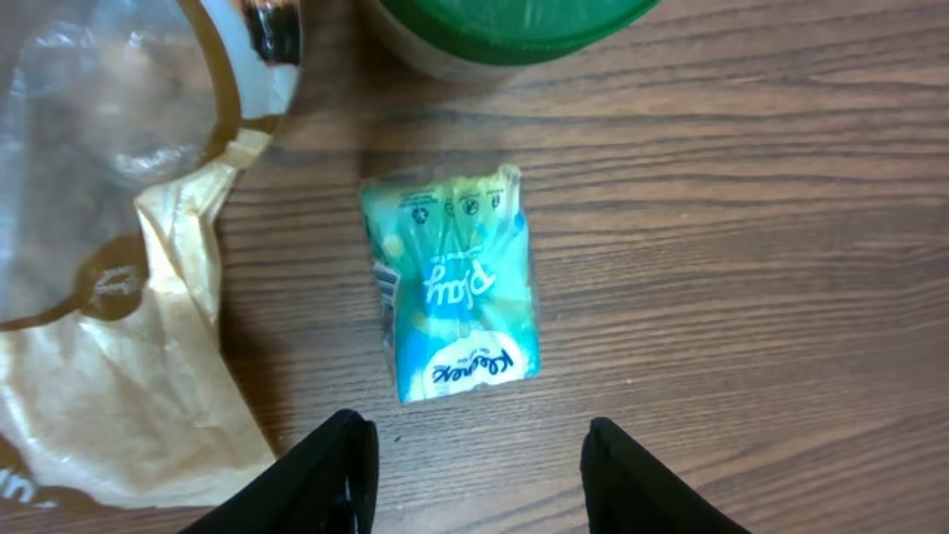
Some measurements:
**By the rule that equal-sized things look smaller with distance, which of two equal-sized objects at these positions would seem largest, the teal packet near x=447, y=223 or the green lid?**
the green lid

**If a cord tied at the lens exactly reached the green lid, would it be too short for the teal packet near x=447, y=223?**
yes

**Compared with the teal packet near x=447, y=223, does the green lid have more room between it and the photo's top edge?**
no

